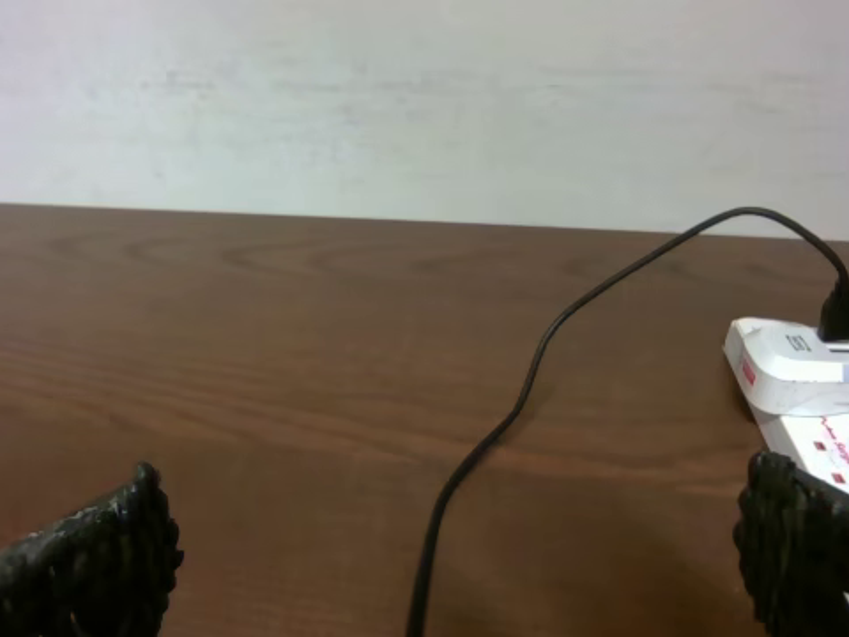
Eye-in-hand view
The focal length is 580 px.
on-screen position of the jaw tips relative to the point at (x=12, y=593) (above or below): above
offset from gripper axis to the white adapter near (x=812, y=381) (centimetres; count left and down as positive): (-19.4, 8.6)
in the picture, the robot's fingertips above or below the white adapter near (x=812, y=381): below
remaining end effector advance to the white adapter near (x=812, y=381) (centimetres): 19.0
